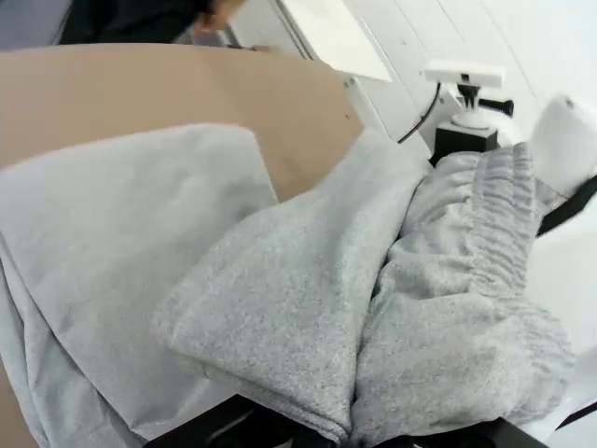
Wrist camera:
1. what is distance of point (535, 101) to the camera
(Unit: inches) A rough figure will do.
48 in.
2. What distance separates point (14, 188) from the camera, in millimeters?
194 mm.
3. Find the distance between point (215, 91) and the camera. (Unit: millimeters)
402 mm.
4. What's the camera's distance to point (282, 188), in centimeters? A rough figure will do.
44 cm.
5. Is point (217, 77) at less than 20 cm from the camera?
No.
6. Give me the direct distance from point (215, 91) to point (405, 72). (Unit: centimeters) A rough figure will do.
138 cm.
